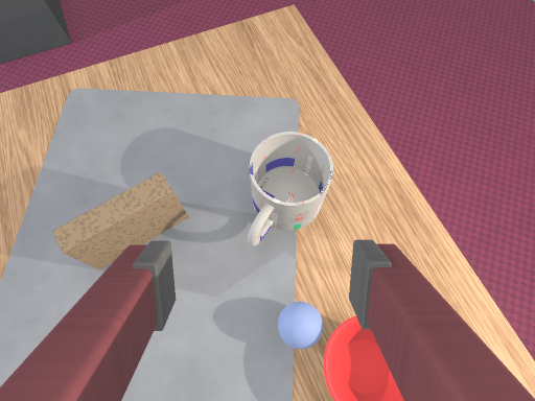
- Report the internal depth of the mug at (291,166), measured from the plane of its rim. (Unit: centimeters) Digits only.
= 6.9
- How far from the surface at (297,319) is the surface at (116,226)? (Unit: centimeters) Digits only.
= 18.6
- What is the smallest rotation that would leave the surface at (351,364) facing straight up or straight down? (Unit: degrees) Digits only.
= 0
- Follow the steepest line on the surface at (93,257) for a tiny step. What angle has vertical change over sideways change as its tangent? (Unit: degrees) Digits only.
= 90
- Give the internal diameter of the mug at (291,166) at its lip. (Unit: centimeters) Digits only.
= 7.6
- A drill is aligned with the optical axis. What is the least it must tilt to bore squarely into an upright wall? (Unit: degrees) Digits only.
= 67
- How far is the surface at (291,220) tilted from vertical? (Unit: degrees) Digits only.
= 0
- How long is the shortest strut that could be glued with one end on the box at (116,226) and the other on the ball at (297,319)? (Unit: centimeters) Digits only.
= 14.6
